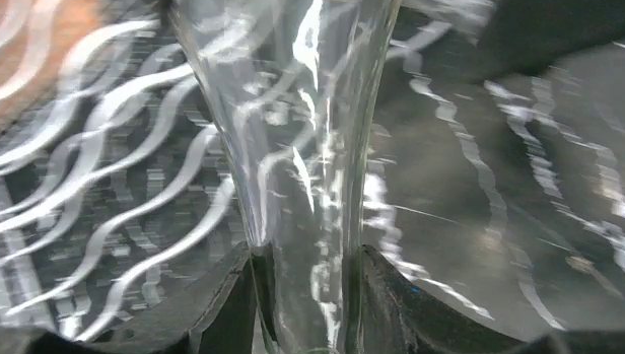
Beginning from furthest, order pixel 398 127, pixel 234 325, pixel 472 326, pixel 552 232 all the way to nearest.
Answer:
1. pixel 398 127
2. pixel 552 232
3. pixel 234 325
4. pixel 472 326

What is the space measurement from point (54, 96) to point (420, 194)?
1.032ft

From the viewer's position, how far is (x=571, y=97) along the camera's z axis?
0.223 m

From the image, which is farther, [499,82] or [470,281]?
[499,82]

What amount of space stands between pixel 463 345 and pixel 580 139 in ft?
0.620

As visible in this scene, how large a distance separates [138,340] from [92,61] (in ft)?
1.161

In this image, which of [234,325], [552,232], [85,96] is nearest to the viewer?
[234,325]

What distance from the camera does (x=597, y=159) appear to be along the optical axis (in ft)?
0.688

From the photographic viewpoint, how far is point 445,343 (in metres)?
0.067

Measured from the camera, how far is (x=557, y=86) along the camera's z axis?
0.745ft

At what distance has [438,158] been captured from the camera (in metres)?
0.238

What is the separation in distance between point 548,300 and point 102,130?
31.8 cm

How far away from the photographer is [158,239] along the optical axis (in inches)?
11.32

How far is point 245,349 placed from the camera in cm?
11.5

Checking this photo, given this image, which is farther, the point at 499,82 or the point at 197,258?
the point at 197,258

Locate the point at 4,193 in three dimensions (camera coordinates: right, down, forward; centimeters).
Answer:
(-25.3, 1.3, 35.8)

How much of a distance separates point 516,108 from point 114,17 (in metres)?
0.321

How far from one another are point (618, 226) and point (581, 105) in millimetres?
63

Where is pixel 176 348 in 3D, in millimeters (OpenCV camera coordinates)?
(-20, 25, 62)

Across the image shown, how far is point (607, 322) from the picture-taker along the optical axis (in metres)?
0.187

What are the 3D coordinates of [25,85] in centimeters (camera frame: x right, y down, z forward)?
(-25.0, -8.0, 38.5)

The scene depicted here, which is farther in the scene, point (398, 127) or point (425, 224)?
point (398, 127)

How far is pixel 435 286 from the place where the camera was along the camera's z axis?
217mm
